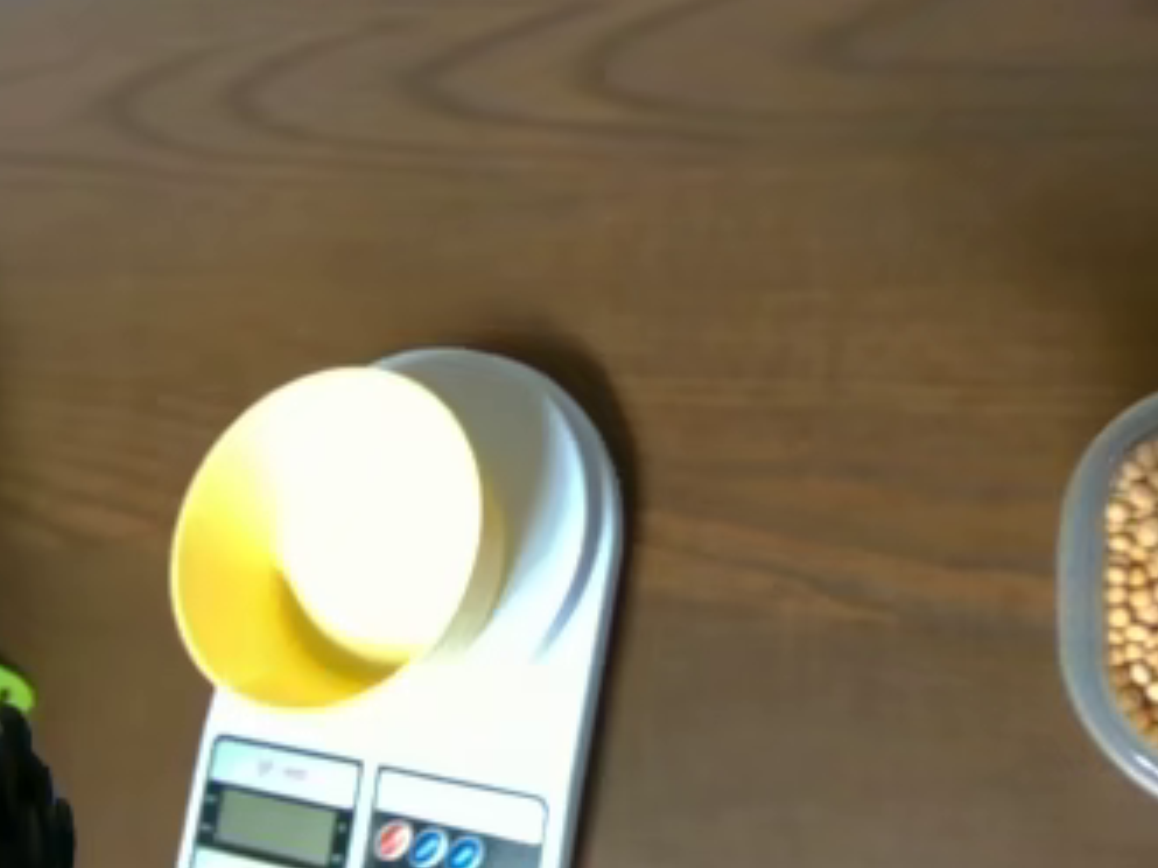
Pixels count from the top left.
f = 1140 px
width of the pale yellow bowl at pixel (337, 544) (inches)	4.5
